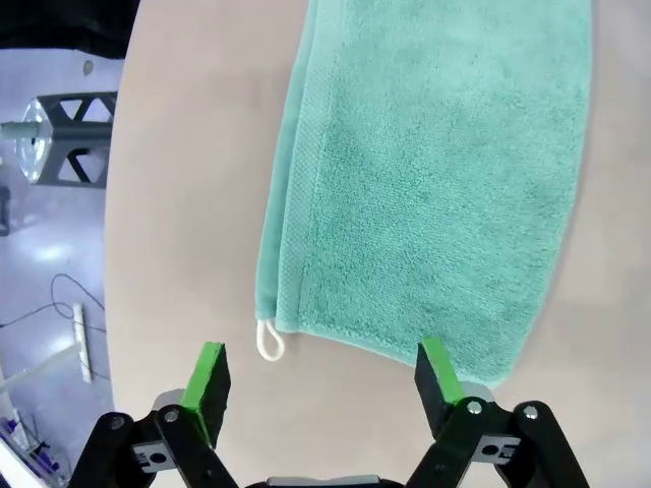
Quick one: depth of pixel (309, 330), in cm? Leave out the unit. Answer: 24.4
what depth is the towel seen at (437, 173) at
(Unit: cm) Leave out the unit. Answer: 20.2
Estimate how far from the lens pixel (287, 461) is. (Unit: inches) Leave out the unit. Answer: 11.1
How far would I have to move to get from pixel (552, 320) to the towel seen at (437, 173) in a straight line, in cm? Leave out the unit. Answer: 11.8
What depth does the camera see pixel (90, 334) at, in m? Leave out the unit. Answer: 1.601
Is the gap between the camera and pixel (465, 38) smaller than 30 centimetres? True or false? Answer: True.
